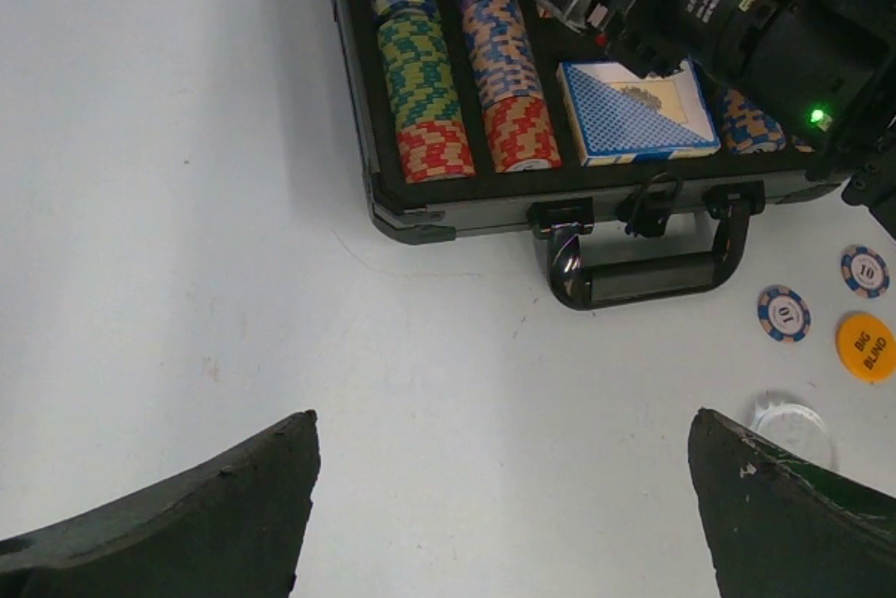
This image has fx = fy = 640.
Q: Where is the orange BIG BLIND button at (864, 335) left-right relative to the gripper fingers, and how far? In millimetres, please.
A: Approximately 257 millimetres to the right.
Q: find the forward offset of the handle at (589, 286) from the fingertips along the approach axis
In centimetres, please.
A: That'd be 19.6 centimetres.
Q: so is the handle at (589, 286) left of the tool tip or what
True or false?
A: False.
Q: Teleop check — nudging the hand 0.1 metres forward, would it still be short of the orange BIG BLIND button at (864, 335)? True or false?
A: True.
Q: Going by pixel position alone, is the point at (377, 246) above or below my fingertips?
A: The point at (377, 246) appears above the fingertips in the image.
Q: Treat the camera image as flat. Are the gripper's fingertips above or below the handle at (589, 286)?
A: In the camera image, the gripper's fingertips are below the handle at (589, 286).
